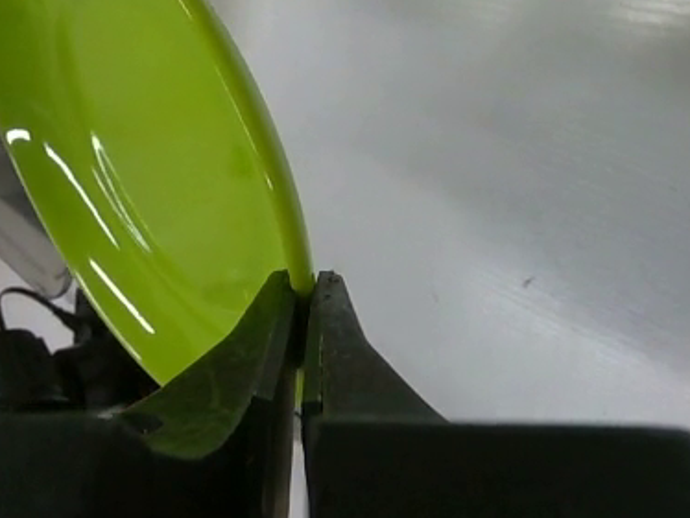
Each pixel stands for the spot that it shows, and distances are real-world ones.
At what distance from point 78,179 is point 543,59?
21.9 centimetres

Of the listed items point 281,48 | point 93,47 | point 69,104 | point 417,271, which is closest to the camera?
point 93,47

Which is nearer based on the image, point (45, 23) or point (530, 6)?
point (45, 23)

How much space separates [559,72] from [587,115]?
0.024 metres

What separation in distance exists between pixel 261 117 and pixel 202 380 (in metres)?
0.048

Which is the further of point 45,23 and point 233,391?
point 45,23

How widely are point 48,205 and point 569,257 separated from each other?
231mm

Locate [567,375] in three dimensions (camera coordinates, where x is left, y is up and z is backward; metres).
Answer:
(-0.107, -0.055, -0.355)

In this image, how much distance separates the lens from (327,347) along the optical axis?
10.0cm

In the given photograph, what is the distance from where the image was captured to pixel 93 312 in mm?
657

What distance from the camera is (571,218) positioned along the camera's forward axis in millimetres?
338

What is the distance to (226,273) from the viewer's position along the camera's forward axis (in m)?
0.180

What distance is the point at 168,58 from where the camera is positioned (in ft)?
0.525

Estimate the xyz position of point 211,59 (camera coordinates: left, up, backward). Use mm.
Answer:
(22, 33, -117)

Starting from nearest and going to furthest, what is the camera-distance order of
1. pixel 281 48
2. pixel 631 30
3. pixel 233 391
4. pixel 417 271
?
pixel 233 391, pixel 631 30, pixel 417 271, pixel 281 48

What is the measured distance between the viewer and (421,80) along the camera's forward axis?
0.380m

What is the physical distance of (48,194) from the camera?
0.744ft

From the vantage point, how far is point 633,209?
0.317 meters

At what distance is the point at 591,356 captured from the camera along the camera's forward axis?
1.130ft

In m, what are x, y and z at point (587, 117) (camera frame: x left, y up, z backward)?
(-0.109, 0.064, -0.323)

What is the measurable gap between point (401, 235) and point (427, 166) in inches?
1.72

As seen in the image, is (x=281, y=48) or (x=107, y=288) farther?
(x=281, y=48)

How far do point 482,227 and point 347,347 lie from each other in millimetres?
282
